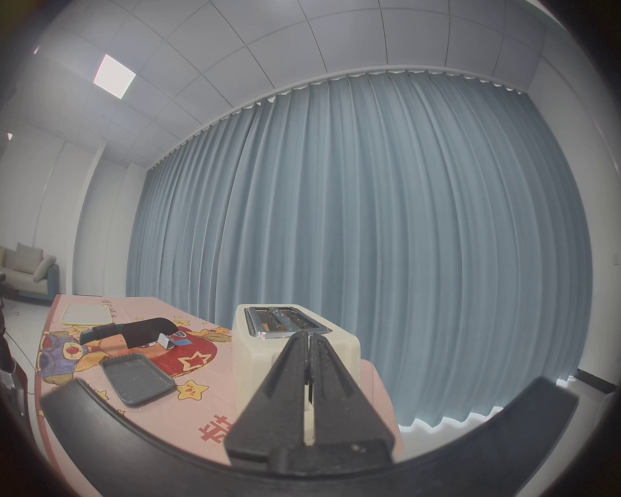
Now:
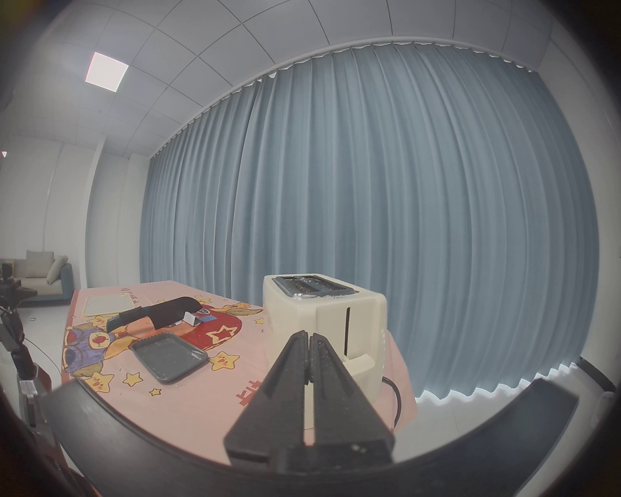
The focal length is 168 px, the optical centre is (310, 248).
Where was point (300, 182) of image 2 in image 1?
[290, 205]
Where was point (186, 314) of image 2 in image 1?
[161, 335]
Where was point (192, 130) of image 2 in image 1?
[190, 146]
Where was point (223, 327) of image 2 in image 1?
[197, 353]
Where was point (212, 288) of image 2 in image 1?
[196, 308]
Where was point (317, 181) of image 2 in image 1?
[307, 205]
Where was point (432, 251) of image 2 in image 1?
[421, 278]
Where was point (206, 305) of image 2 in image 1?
[183, 327]
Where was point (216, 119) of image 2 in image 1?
[214, 138]
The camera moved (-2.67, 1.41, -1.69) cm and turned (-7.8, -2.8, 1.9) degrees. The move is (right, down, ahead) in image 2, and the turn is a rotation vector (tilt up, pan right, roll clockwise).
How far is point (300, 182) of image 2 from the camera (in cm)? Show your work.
Match in image 1: (290, 205)
Lens distortion: small
Corrected for the turn = (290, 205) rotated by (7.8, 2.8, -1.9) degrees = (296, 180)
Shift in x = 296 - 300 = -4 px, too small to triangulate
Depth by eye ≈ 109.4 cm
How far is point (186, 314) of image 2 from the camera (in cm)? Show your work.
Match in image 1: (161, 335)
Lens distortion: too large to triangulate
Depth by eye ≈ 38.9 cm
